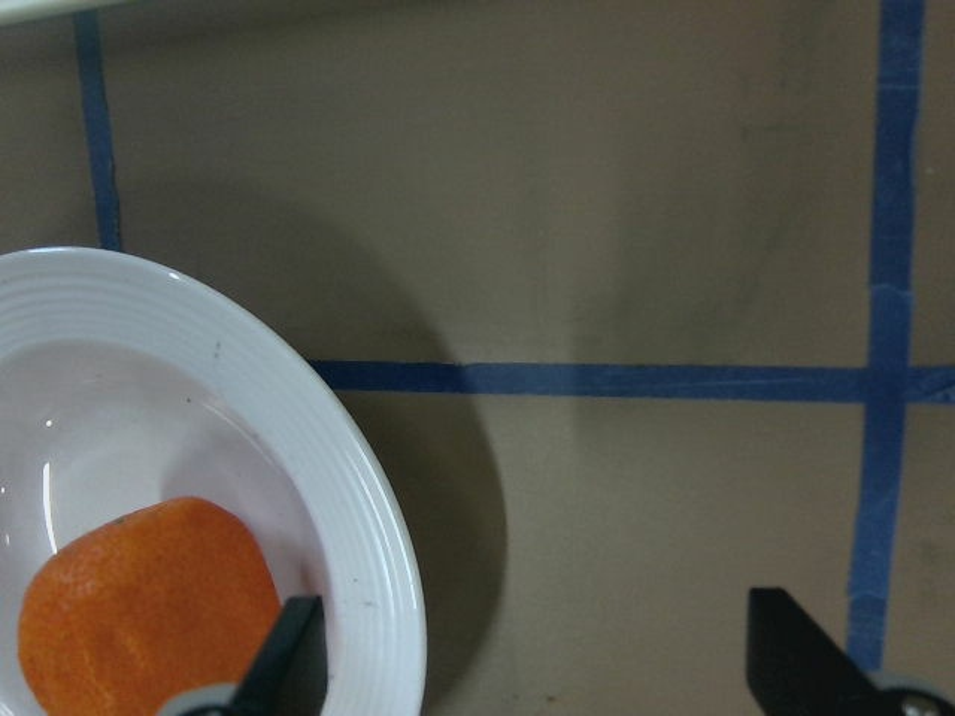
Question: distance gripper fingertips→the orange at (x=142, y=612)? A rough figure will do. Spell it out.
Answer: One hundred ten millimetres

